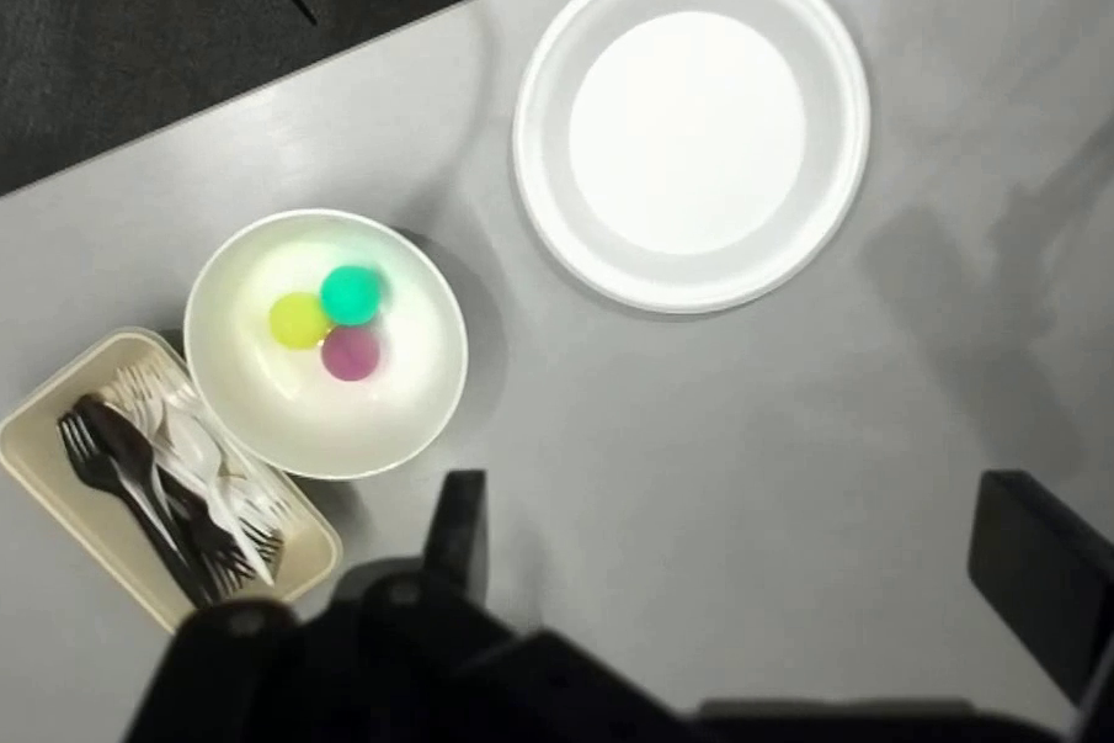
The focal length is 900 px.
A crop window starts centred on the image; to move it farther from the white bowl seen at (313, 430), should it slide left or right?
Answer: Right
If you stood opposite the camera facing the lens, which side is the teal-green ball seen at (351, 297) on, right or left?
Answer: Right
